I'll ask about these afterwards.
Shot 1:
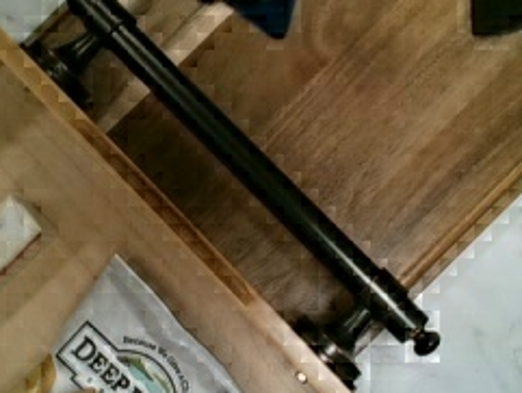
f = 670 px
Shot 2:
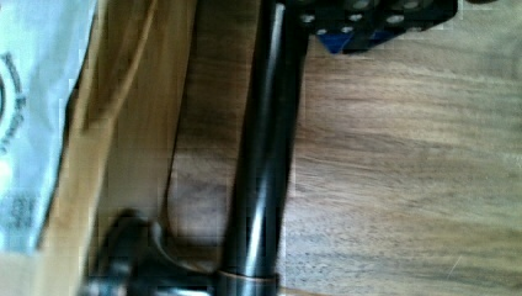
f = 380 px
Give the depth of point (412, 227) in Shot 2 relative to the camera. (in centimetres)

21.1

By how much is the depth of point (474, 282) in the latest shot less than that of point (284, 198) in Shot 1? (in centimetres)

16.2

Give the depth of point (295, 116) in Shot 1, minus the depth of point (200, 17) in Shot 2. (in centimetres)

22.8

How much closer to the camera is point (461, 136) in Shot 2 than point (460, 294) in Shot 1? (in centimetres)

21.6

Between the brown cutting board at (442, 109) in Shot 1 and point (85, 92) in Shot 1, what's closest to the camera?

point (85, 92) in Shot 1

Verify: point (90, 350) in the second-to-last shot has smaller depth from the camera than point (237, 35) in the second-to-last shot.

yep

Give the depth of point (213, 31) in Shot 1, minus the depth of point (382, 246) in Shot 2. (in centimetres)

25.2

